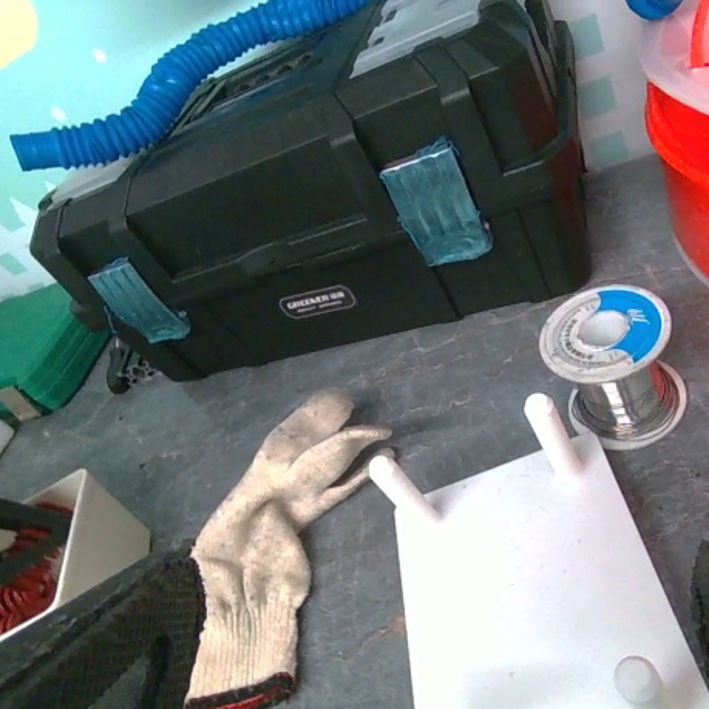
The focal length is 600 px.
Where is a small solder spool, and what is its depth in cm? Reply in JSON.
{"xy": [603, 340], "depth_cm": 29.5}
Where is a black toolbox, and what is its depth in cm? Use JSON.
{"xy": [249, 243], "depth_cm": 39.8}
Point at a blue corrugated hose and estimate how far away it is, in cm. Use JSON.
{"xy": [98, 142], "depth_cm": 40.1}
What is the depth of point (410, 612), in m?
0.294
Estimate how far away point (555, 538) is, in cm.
28.7
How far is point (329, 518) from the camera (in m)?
0.373
